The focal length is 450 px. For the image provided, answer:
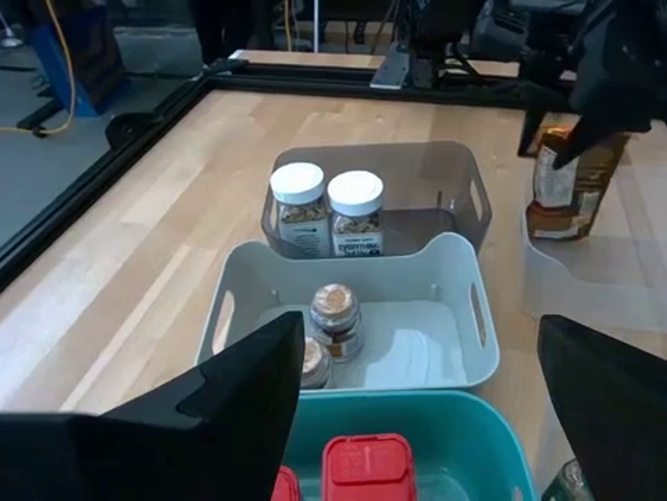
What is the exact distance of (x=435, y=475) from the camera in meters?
0.293

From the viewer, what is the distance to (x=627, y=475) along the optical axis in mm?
70

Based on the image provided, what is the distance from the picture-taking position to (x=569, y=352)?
3.42 inches

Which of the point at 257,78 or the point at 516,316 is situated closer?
the point at 516,316

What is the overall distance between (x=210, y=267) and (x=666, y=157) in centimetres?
58.6

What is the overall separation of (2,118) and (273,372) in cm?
341.9

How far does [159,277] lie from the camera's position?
0.472 m

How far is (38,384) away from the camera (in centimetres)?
39.2

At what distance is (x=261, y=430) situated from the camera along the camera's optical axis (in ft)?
0.258

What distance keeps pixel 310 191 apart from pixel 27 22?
2.795 m

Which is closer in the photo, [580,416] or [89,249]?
[580,416]

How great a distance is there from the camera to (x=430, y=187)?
0.490 meters

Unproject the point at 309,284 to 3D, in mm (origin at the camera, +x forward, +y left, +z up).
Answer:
(401, 21, -30)

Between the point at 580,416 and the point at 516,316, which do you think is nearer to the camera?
the point at 580,416

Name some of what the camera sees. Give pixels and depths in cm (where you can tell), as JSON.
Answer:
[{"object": "smoky grey tray", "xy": [462, 188], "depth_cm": 47.1}, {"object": "light grey tray", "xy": [478, 301]}]

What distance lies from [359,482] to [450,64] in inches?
25.72

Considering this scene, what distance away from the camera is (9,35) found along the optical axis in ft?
12.024

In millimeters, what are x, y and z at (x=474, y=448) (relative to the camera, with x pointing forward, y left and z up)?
(268, -87, -122)
